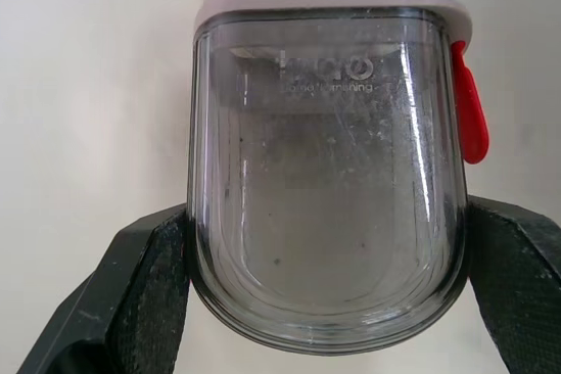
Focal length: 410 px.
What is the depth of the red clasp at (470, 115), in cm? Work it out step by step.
Physical size ≈ 3.0 cm
Edges: (458, 41), (478, 162)
Apparent size = √((478 - 458)² + (162 - 41)²) = 123 px
Distance from the camera = focal length × physical size / apparent size = 410 × 3.0 / 123 = 10.0 cm
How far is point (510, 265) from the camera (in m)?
0.08
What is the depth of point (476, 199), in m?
0.10
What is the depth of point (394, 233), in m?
0.09
